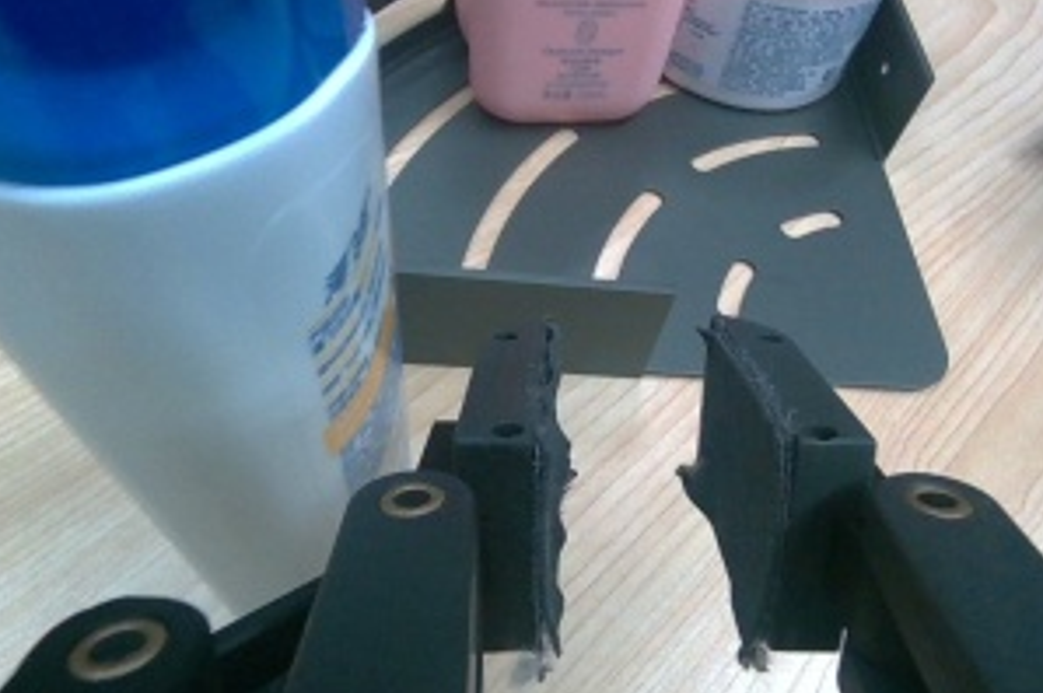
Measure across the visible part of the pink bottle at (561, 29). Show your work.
True size ≈ 6.8 cm
Edge pixels: (463, 29), (673, 29)
Apparent size = 673 - 463 = 210 px
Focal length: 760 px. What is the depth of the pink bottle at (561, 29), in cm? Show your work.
Distance from the camera = focal length × true size / apparent size = 760 × 6.8 / 210 = 24.6 cm
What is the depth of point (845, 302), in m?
0.247
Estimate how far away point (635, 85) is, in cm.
26.1
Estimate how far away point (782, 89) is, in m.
0.284
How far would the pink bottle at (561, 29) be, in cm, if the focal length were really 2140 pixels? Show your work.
Distance from the camera = focal length × true size / apparent size = 2140 × 6.8 / 210 = 69.3 cm
